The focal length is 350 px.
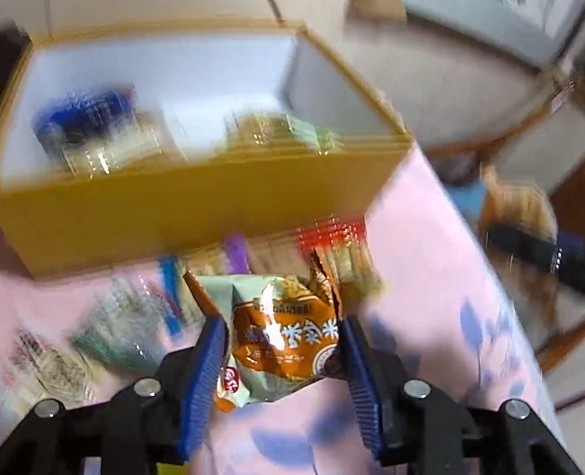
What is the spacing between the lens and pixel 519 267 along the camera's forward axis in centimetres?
14.3

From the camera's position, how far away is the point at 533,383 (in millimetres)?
300

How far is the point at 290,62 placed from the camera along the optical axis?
0.41 m

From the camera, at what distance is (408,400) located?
0.245 feet

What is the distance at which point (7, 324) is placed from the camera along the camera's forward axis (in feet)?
0.67

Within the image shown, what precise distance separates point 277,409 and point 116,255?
17.1 cm

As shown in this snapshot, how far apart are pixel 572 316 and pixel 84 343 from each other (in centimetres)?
115.8

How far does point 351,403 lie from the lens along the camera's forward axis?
0.828ft

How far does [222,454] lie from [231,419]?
0.090 ft

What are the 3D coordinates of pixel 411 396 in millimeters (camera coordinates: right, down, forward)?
(29, 39, 75)

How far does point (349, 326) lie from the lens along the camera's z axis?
0.12 m

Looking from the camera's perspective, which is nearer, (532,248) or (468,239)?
(532,248)

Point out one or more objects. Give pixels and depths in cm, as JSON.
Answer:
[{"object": "open yellow box", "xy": [191, 214], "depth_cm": 24.3}, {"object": "pink tablecloth", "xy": [428, 271], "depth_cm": 35.5}]

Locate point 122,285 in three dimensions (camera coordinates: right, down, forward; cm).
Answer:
(-13.1, 3.7, 24.5)

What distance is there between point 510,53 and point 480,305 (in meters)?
0.71

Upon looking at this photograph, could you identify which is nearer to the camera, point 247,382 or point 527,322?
point 247,382

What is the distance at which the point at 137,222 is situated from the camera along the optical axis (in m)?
0.23

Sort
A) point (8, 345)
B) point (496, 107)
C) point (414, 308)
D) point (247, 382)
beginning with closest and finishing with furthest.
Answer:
point (247, 382), point (8, 345), point (414, 308), point (496, 107)
